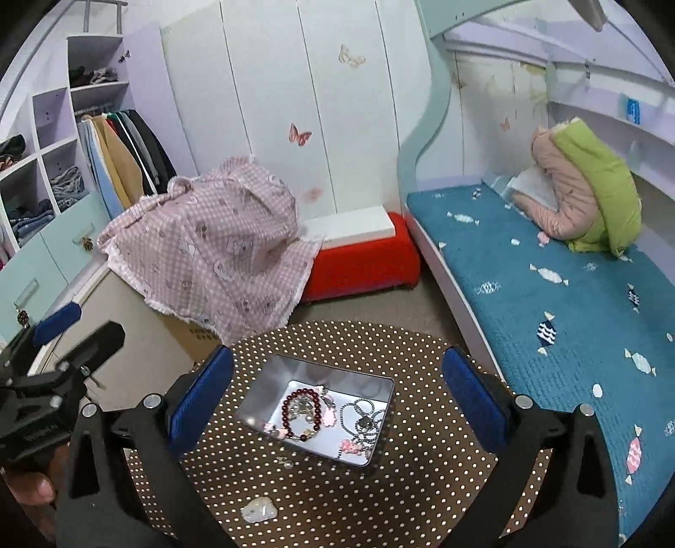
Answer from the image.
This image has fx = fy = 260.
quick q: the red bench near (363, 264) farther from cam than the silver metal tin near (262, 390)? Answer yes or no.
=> Yes
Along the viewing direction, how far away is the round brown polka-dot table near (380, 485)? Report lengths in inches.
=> 7.8in
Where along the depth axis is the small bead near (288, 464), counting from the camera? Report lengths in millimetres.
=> 228mm
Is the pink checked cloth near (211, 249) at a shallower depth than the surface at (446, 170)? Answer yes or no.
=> Yes
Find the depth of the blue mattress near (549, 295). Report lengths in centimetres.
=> 64.3cm
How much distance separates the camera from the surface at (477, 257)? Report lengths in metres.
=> 0.867m
